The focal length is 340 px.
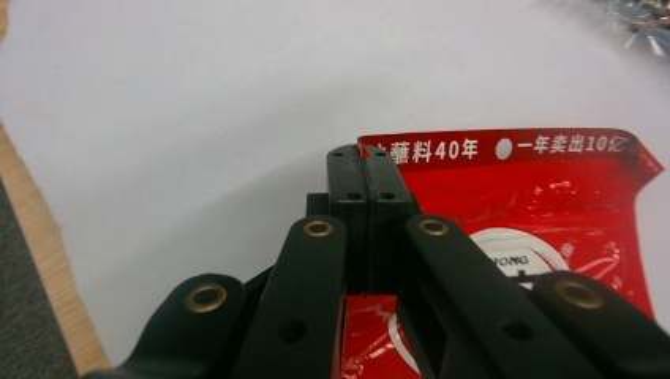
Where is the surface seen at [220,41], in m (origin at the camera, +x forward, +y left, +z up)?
(0.172, 0.058, 0.075)

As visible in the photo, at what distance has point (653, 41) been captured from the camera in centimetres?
20.3

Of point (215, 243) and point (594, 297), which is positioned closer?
point (594, 297)

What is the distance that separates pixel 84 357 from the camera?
0.397 feet

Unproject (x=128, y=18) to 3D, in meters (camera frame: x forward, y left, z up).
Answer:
(0.169, 0.102, 0.085)

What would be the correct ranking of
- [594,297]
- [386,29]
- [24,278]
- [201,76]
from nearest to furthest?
[594,297] < [24,278] < [201,76] < [386,29]

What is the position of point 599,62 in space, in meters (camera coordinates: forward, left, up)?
(0.205, -0.160, 0.077)

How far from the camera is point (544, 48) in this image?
203 mm

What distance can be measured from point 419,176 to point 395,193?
59 mm

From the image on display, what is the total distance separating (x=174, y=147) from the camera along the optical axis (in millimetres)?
150

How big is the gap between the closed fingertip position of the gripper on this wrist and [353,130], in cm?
6.3

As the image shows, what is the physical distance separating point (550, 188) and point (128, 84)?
0.652 feet

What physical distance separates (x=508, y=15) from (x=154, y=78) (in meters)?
0.203

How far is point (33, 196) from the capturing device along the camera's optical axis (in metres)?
0.138

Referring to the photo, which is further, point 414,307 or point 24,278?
point 24,278

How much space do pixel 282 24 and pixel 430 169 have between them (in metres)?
0.111

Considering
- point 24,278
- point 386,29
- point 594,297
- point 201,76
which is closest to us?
point 594,297

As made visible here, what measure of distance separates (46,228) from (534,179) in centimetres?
20.4

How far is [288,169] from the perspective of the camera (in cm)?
15.4

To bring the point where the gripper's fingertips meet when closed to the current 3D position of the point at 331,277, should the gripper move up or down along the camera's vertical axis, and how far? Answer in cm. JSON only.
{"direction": "down", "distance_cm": 2.1}

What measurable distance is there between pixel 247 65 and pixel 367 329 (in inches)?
5.23

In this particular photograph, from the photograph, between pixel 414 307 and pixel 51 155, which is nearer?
pixel 414 307

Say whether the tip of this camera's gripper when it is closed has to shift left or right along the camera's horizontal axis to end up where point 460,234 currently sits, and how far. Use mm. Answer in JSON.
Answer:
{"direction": "right", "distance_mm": 23}

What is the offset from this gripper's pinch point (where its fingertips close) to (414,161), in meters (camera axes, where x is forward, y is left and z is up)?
(0.033, -0.028, 0.007)

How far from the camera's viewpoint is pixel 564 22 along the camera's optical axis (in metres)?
0.212

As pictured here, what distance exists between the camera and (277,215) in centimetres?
14.7

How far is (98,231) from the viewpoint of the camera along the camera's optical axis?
5.30 inches
